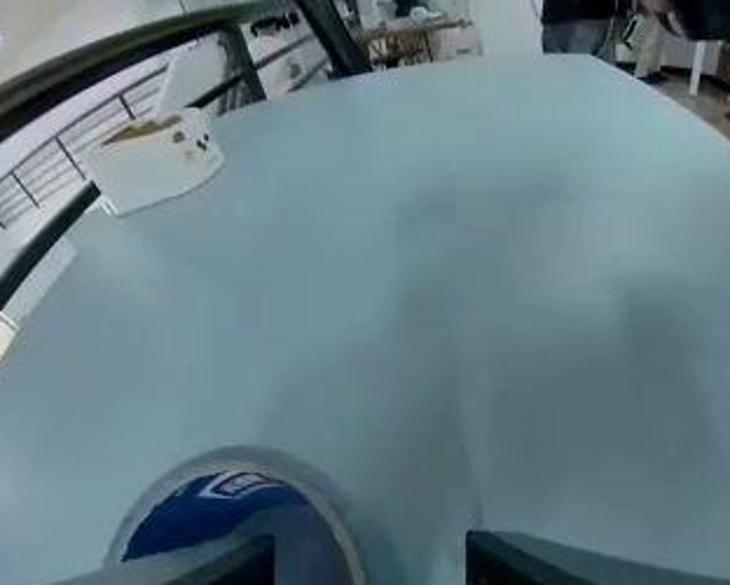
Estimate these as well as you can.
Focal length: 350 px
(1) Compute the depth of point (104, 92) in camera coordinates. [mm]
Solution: From the viewpoint of this photo, point (104, 92) is 3961mm away.
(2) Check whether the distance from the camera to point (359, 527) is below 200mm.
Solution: yes
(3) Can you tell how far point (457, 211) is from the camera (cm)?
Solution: The camera sees point (457, 211) at a depth of 26.0cm.
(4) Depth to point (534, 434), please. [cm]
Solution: Point (534, 434) sits 13.1cm from the camera.
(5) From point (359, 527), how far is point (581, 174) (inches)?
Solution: In the real scene, point (359, 527) and point (581, 174) are separated by 12.1in, point to point.
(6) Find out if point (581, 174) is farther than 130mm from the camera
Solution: yes
